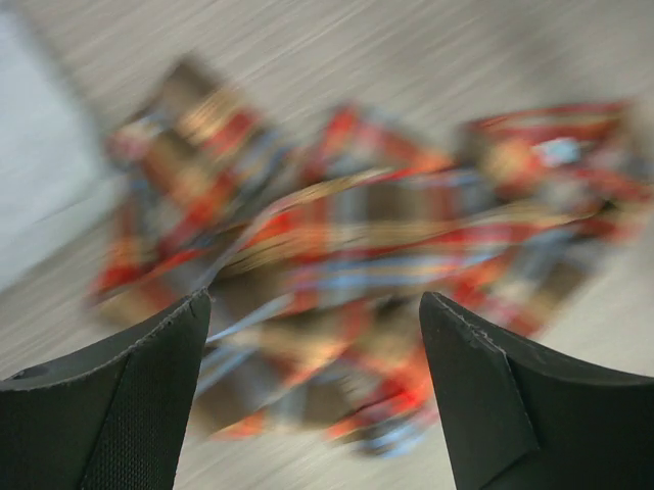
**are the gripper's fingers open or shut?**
open, with a gap between

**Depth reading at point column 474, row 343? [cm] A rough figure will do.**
10 centimetres

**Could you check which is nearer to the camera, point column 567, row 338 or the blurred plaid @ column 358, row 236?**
the blurred plaid @ column 358, row 236

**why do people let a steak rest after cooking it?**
resting helps the meat hold on to its juices when you cut it.

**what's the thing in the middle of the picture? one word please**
cloth

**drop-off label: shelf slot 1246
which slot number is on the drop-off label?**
slot 1246

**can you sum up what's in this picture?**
a blurry view of a crumpled plaid cloth on a greyish surface, with two dark gripper fingers in front and something pale at the left edge.

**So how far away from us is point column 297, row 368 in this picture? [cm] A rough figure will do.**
32 centimetres

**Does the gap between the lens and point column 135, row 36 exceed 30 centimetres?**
yes

